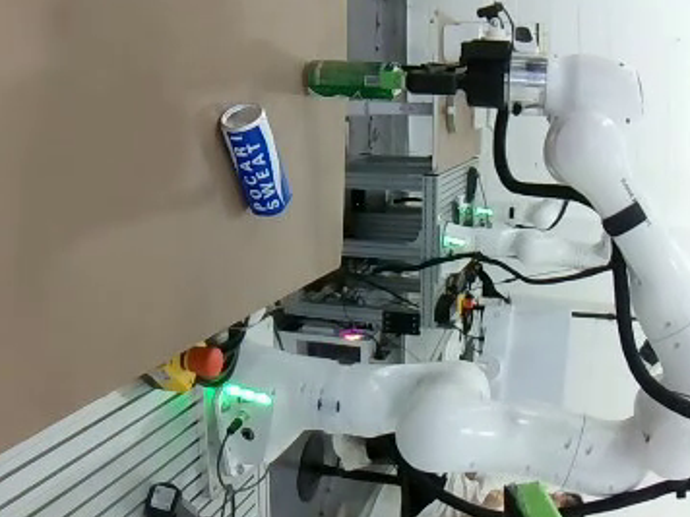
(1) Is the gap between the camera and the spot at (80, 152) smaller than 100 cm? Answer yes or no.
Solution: yes
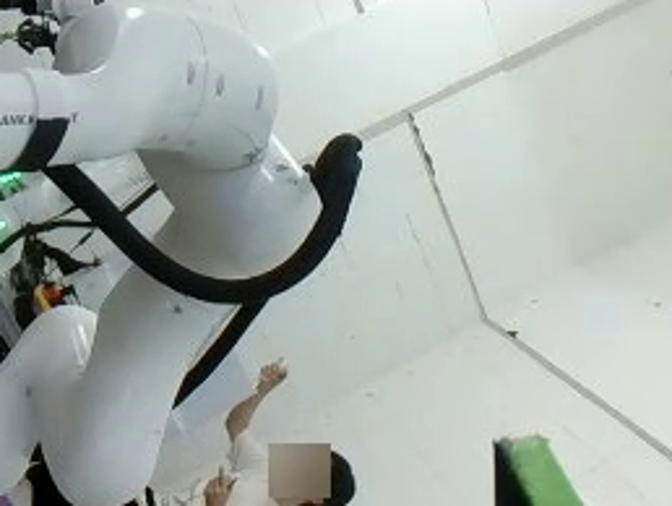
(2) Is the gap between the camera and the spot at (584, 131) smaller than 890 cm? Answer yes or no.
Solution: yes
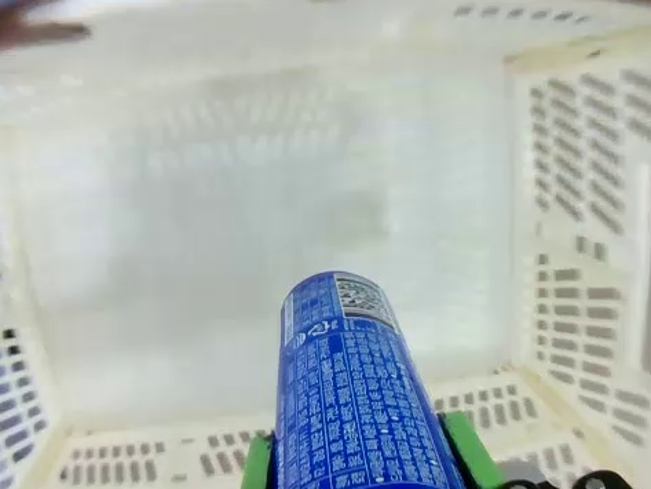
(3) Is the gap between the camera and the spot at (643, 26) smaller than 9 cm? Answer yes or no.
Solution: no
